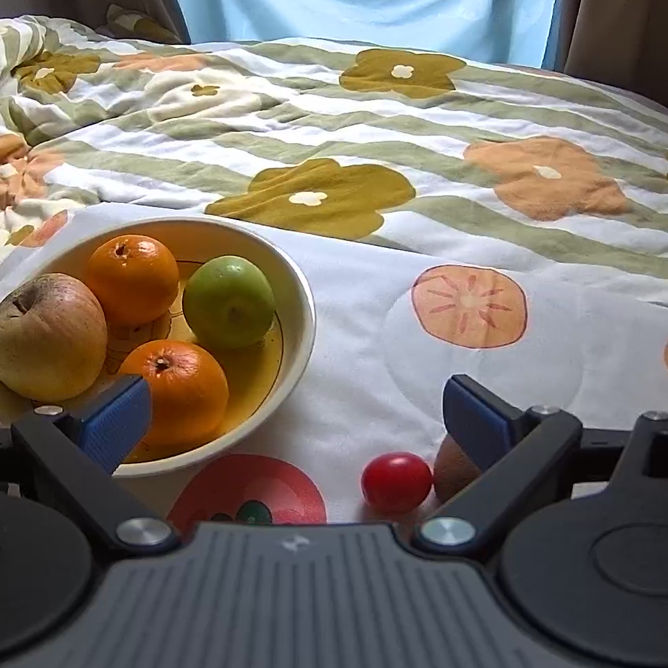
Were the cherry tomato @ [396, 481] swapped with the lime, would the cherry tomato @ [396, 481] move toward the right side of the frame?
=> no
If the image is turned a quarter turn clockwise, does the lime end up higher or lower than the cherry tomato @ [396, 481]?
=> higher
